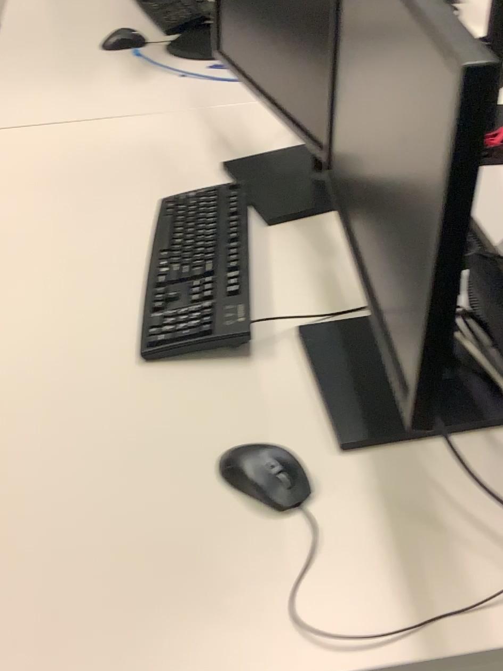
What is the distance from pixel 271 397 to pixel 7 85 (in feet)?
4.59

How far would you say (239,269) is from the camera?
4.22ft

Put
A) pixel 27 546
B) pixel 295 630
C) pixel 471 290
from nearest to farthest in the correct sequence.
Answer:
pixel 295 630
pixel 27 546
pixel 471 290

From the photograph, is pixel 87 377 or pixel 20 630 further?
pixel 87 377

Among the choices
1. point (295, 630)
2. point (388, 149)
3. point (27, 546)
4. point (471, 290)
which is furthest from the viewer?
point (471, 290)

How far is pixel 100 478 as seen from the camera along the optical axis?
1004 millimetres

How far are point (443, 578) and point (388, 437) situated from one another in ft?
0.50

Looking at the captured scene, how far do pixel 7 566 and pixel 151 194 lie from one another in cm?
87

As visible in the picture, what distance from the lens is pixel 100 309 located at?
1296mm

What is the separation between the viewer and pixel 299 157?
5.27ft

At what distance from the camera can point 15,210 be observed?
1565mm

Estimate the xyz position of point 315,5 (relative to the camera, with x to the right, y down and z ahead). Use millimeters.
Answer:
(89, -457, 1189)

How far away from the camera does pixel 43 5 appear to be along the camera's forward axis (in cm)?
270

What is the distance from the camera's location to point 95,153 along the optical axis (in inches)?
69.1

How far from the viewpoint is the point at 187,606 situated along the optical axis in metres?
0.85

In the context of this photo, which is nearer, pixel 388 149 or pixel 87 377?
pixel 388 149

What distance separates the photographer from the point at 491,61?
610mm

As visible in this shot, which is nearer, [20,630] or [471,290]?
[20,630]

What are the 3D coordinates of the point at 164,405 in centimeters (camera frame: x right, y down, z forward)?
(-11, 9, 111)

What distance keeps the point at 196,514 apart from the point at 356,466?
0.20 m

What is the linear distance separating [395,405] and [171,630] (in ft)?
1.03

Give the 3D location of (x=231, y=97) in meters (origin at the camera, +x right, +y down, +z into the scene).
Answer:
(-0.05, -0.55, 1.96)

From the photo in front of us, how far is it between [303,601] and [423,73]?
51 centimetres
